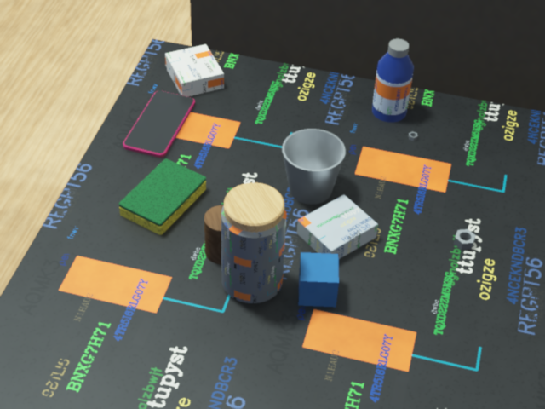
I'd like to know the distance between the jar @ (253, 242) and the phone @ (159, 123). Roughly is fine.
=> That's roughly 0.4 m.
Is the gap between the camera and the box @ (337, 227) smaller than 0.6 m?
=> No.
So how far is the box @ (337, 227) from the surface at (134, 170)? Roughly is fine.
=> I'd say 0.3 m.
